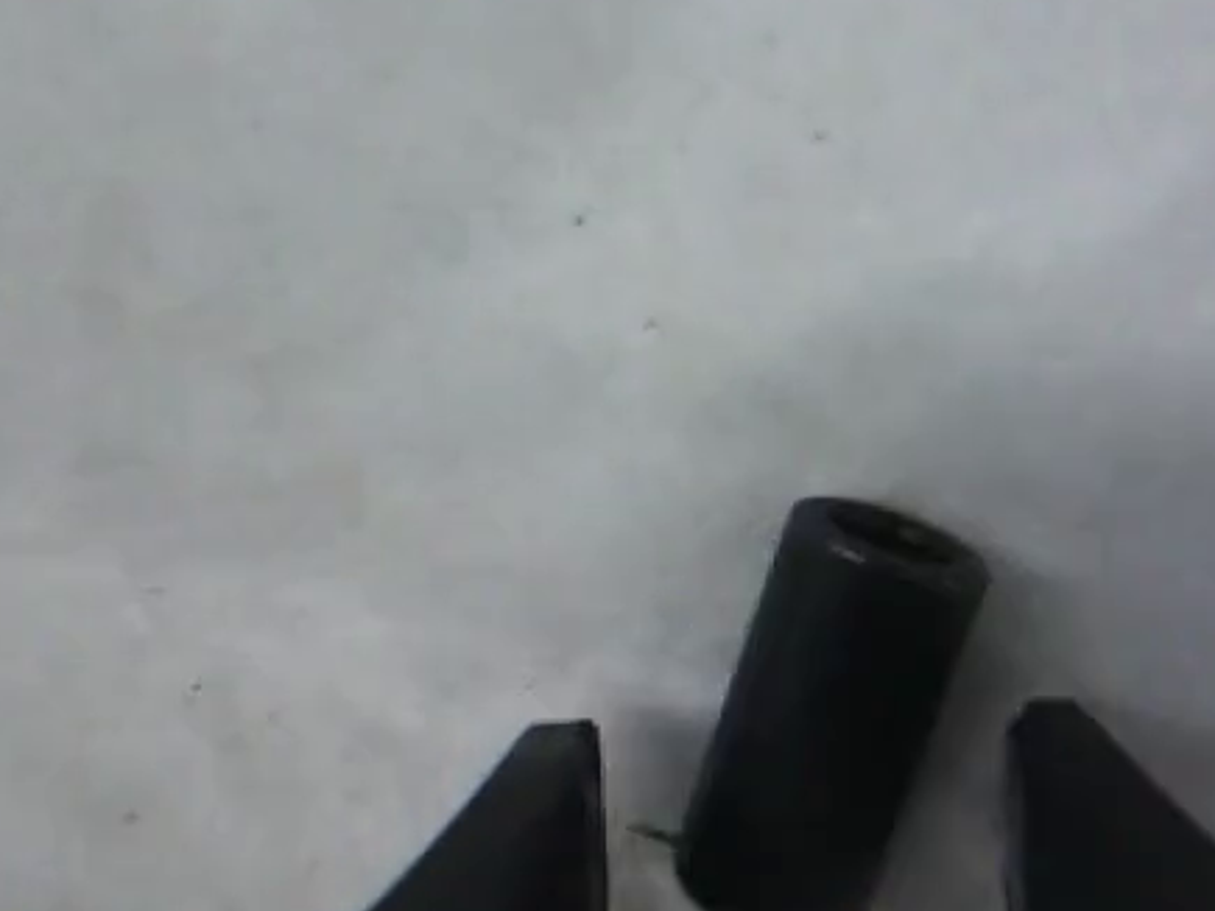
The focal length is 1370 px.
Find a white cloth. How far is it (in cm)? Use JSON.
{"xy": [727, 115], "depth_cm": 12.5}
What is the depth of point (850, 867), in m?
0.12
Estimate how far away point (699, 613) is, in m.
0.13
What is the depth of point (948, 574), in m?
0.12
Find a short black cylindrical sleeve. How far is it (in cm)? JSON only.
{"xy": [833, 719], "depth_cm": 11.5}
